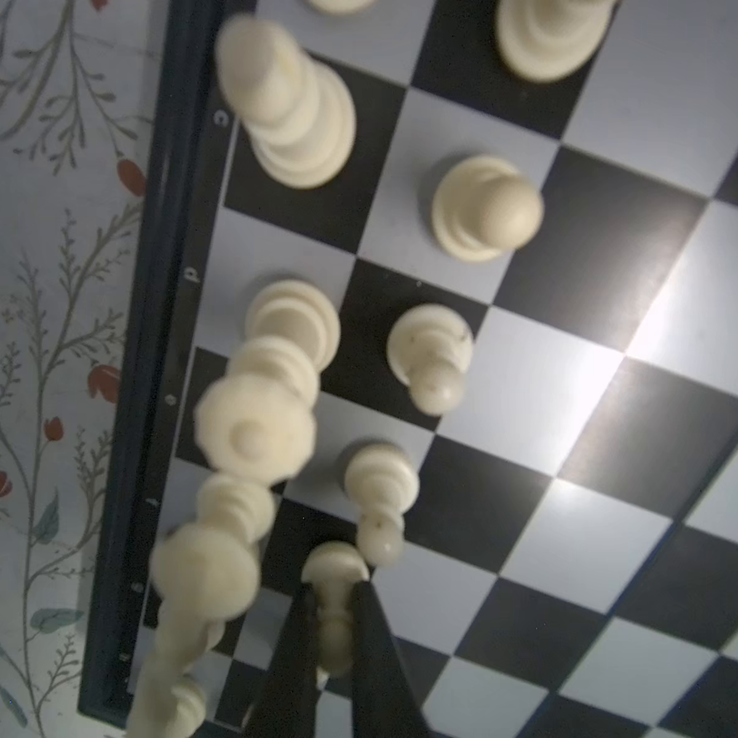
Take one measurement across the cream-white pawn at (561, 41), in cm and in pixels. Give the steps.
Real size ≈ 1.5 cm
Edges: (497, 41), (601, 41)
Size in the image = 601 - 497 = 104 px
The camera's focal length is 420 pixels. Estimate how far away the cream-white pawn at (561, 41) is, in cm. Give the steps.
Depth = focal length * real size / size in the image = 420 * 1.5 / 104 = 6.1 cm
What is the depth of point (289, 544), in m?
0.103
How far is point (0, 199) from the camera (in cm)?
10.4
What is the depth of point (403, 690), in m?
0.065
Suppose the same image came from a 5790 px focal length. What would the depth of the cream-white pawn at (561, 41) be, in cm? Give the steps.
Depth = focal length * real size / size in the image = 5790 * 1.5 / 104 = 83.5 cm
